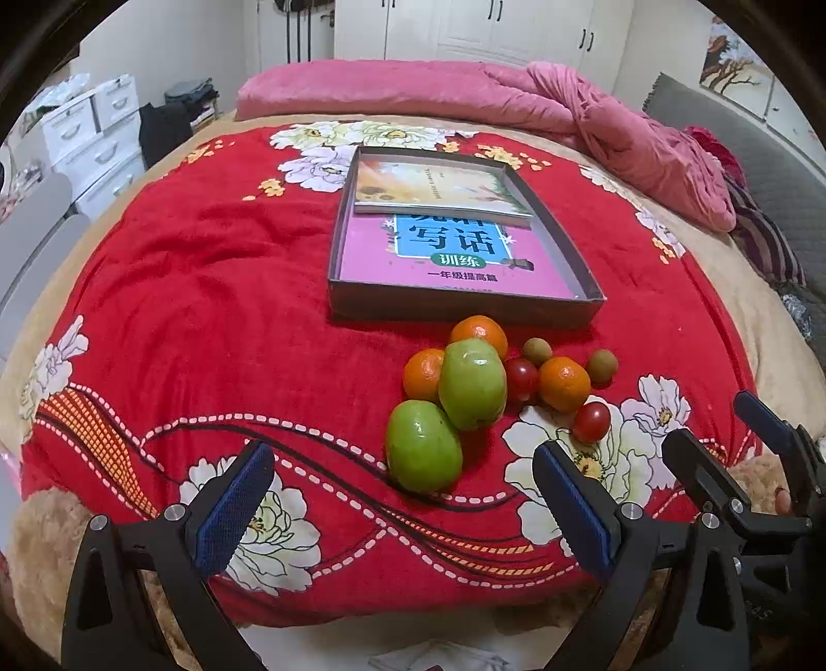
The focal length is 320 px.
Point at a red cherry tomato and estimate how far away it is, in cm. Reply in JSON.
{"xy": [592, 422], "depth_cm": 18.7}
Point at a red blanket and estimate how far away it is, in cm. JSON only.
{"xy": [193, 341], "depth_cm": 20.3}
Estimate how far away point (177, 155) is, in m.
0.45
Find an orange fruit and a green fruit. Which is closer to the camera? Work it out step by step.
Orange fruit: at (480, 327), depth ≈ 20.6 cm
Green fruit: at (423, 446), depth ≈ 16.3 cm
Comparison: 16.3 < 20.6
Closer to the camera: green fruit
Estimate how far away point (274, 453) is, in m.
0.17
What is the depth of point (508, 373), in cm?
20.4
